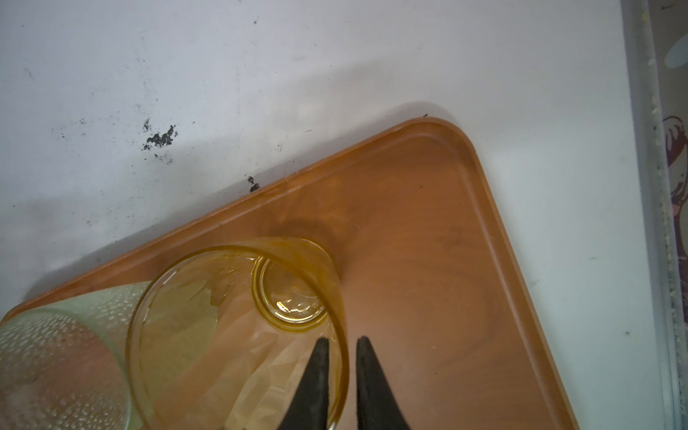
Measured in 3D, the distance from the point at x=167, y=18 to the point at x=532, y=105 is 26.6 centimetres.
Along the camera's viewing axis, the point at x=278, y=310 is 17.1 centimetres out.
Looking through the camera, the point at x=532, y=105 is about 16.4 centimetres away.
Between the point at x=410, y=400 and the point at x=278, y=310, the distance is 11.5 centimetres.
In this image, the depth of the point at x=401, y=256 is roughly 17.1 centimetres.
